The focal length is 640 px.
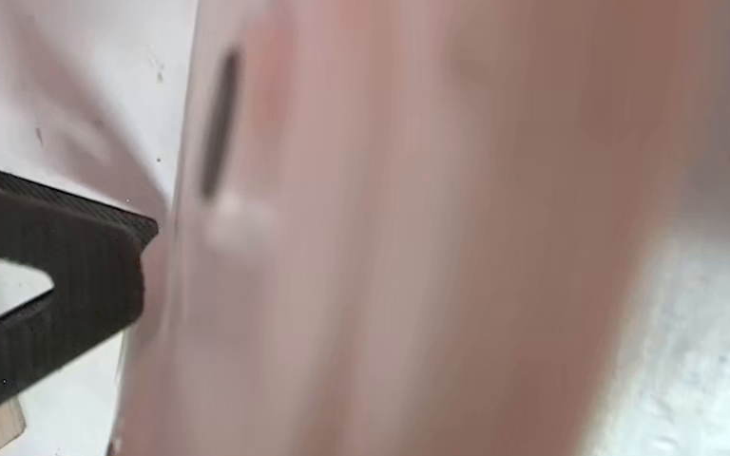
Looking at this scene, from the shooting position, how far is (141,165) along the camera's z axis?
19.3cm

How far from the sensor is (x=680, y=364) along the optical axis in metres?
0.135

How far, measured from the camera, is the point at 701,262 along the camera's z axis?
12.7cm

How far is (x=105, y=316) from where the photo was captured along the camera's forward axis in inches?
4.37

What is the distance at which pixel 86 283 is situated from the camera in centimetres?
11.0

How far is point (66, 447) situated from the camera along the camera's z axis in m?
0.290

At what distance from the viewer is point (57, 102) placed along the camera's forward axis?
0.677 feet
